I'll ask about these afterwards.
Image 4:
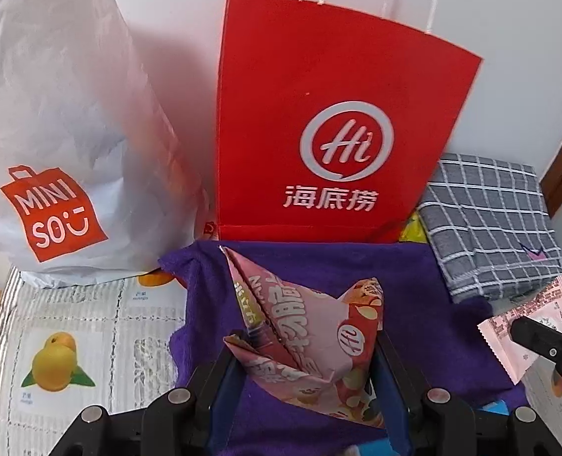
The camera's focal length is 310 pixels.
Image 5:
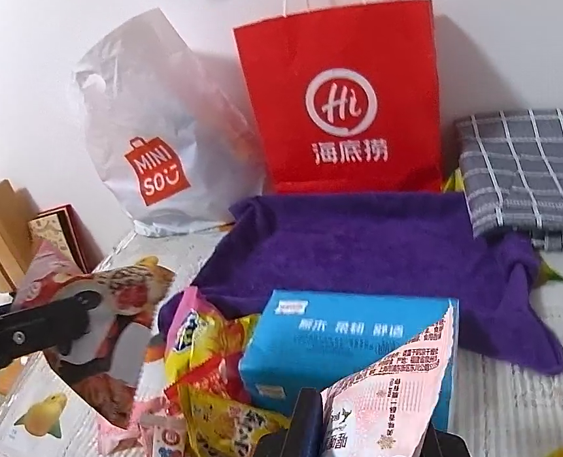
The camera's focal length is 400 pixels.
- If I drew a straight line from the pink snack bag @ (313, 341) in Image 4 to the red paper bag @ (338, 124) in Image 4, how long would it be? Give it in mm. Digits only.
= 198
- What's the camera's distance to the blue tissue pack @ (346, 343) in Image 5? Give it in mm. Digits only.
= 268
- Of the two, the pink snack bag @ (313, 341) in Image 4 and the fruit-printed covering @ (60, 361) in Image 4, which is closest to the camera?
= pink snack bag
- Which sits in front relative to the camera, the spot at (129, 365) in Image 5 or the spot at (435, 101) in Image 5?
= spot at (129, 365) in Image 5
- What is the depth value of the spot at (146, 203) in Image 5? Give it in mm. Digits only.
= 579
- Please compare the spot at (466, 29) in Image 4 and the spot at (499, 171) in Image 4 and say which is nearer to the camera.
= spot at (466, 29) in Image 4
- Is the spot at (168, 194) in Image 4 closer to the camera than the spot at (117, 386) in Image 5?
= No
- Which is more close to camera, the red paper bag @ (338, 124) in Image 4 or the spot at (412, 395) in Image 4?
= spot at (412, 395) in Image 4
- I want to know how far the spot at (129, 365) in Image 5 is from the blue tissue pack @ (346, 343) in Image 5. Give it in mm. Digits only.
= 154
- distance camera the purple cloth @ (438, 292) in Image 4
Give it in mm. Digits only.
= 333
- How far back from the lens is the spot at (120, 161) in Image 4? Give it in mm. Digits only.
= 200
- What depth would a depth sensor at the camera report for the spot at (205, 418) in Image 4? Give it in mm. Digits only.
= 65
